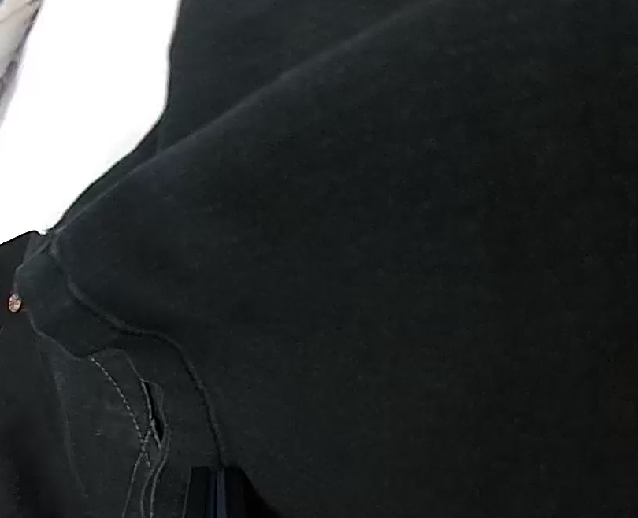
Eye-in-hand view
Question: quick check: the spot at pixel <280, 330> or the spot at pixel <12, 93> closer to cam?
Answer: the spot at pixel <280, 330>

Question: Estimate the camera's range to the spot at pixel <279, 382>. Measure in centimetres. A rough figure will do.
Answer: 9 centimetres

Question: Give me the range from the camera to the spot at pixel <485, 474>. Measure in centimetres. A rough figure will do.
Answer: 7 centimetres

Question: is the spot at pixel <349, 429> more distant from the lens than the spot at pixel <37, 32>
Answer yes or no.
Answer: no

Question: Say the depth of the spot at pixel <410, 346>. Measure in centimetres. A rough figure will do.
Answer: 8 centimetres

